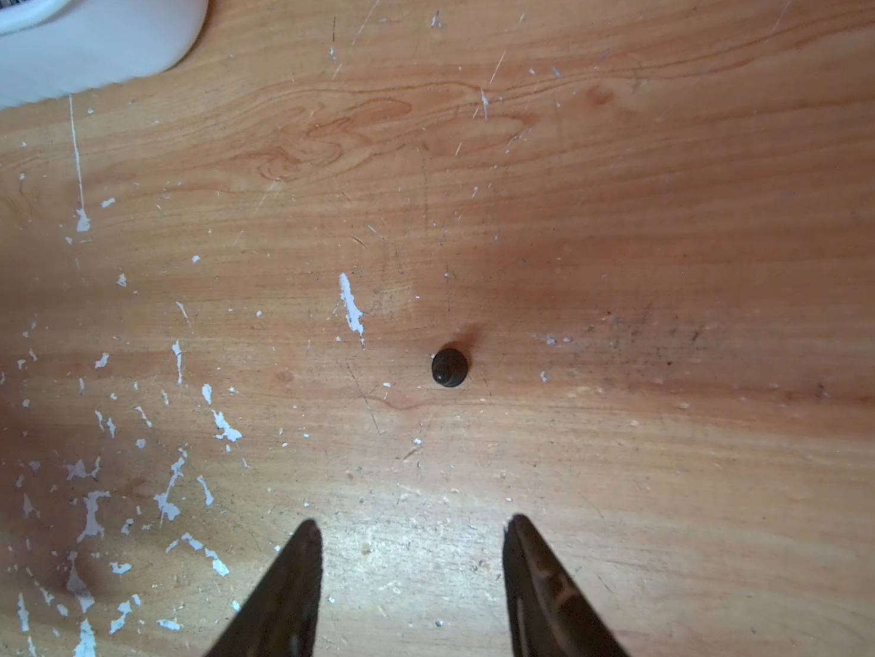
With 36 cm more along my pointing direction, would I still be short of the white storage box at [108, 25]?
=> no
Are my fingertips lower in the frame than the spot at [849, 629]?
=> no
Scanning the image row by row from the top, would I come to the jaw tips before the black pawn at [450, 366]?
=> no
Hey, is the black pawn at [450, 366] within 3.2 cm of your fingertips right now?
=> no
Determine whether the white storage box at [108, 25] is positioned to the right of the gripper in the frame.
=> no
